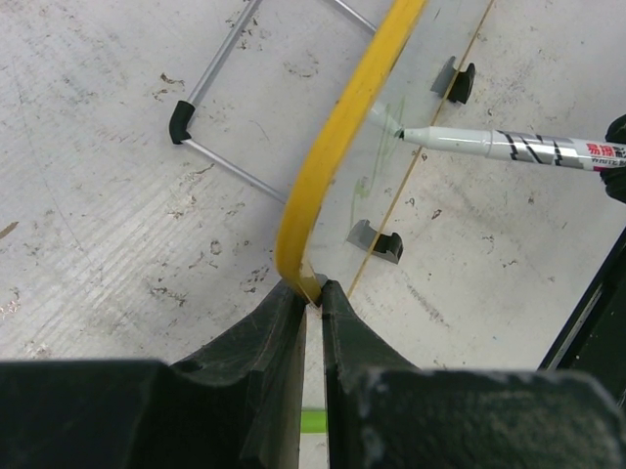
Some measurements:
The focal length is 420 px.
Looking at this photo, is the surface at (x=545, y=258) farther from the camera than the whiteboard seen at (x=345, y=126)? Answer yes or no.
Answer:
yes
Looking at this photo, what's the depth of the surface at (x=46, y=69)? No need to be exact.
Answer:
Roughly 0.25 m.
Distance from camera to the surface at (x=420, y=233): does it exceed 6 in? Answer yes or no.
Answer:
yes
